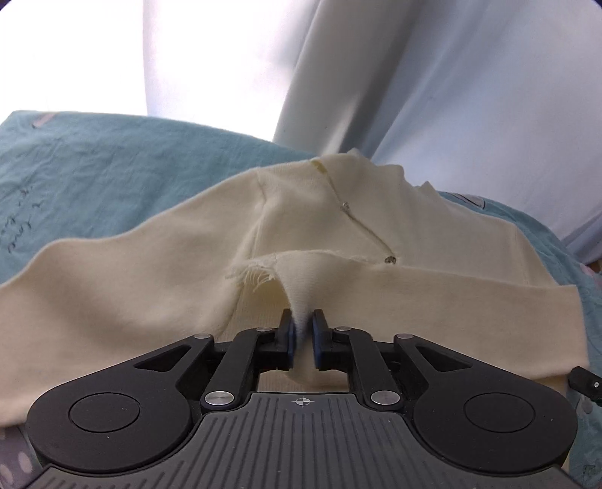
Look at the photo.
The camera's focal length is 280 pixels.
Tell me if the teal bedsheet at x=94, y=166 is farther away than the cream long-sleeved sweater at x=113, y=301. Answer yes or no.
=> Yes
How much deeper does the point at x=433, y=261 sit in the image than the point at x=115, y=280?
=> 85 mm
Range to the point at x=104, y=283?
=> 142 mm
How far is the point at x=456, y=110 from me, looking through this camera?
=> 299 mm
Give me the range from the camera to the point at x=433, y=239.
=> 251 mm
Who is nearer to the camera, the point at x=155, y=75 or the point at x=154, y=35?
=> The point at x=154, y=35
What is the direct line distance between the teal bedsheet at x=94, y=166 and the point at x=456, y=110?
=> 428 mm
